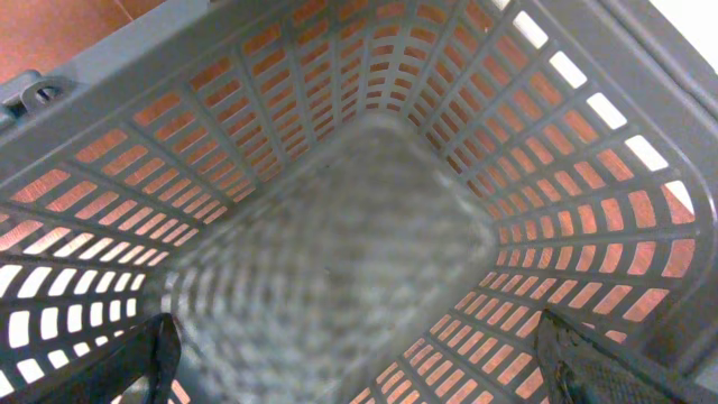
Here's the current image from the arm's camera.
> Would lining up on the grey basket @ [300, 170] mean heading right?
no
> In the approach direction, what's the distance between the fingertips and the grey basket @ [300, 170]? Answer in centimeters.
31.5
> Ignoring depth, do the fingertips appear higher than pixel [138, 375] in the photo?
yes
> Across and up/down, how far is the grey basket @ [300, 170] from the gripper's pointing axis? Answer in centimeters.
left by 6.8, then down by 7.6
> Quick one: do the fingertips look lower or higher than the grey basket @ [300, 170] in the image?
lower
